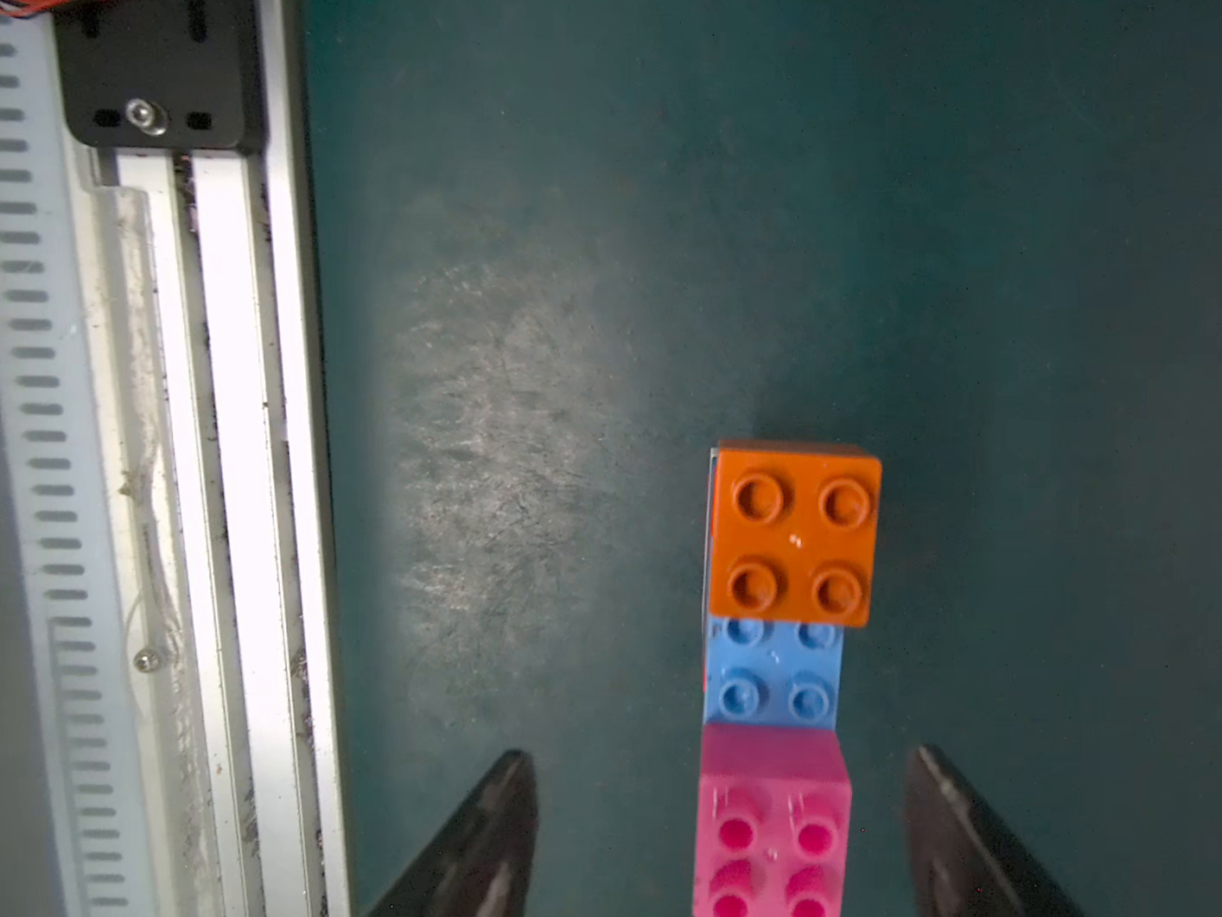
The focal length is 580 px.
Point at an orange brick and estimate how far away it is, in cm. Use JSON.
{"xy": [796, 531], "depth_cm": 11.3}
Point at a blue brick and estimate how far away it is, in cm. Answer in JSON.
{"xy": [774, 676], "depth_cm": 13.5}
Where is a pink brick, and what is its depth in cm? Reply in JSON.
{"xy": [768, 839], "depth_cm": 12.2}
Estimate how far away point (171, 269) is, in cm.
25.6
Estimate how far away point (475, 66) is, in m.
0.25
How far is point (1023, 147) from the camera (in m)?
0.26
